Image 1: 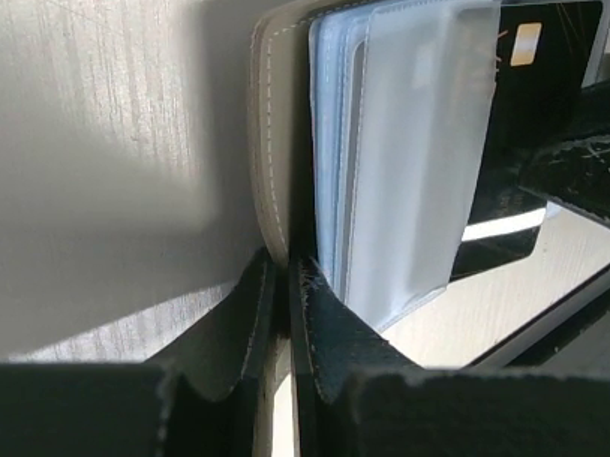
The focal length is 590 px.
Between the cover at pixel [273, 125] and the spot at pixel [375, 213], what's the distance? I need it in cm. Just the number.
3.3
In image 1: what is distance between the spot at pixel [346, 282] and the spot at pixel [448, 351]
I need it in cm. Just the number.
11.3
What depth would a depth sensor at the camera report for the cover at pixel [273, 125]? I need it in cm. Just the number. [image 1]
10.6
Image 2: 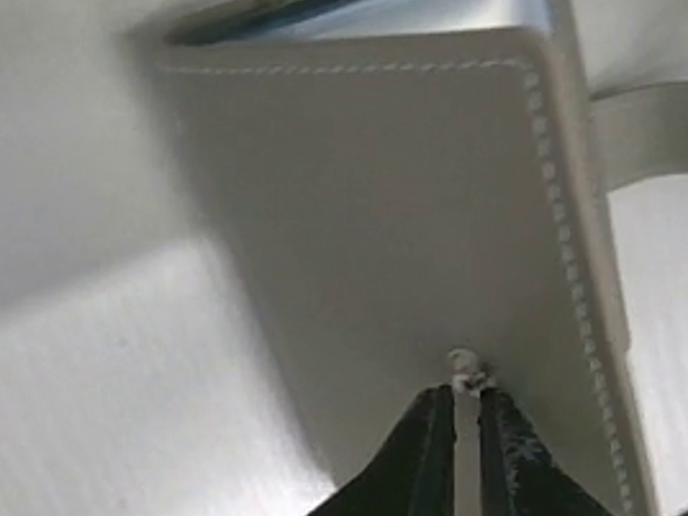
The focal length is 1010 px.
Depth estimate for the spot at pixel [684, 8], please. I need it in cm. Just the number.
20.9
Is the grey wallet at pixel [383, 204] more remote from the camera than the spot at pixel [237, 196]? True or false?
false
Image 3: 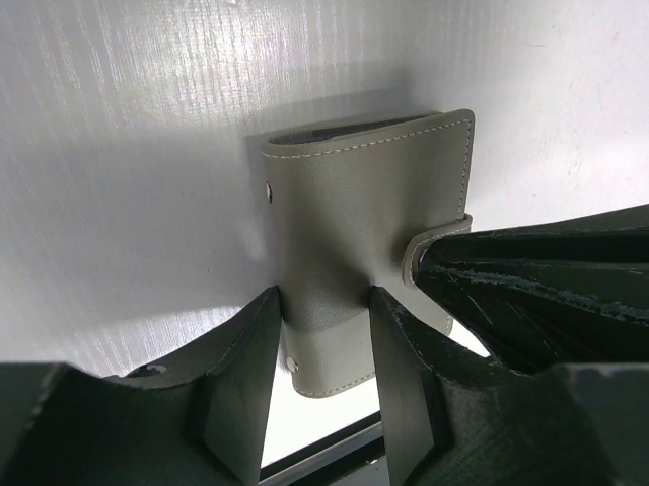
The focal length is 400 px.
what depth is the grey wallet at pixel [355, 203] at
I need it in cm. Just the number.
12.9
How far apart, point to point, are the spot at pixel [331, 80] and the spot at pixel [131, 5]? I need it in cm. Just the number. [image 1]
3.7
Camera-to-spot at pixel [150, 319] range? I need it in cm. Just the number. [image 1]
13.4
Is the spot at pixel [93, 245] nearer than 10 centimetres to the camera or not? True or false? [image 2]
false
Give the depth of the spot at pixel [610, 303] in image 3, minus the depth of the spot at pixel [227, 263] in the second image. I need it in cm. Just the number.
-10.6
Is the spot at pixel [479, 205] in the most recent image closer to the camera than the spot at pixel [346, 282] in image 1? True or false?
false
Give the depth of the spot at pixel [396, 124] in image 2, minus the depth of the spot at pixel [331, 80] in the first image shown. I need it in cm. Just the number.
3.9
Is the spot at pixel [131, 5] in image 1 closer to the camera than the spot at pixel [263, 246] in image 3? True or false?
true
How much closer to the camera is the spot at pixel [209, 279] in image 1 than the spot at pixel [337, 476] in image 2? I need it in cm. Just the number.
7.4
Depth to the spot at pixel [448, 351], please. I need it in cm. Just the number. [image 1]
22.9
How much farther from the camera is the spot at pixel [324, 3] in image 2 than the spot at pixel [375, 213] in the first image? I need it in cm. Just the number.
5.2
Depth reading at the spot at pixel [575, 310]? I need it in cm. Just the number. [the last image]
9.5
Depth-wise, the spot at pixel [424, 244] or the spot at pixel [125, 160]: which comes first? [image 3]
spot at pixel [125, 160]
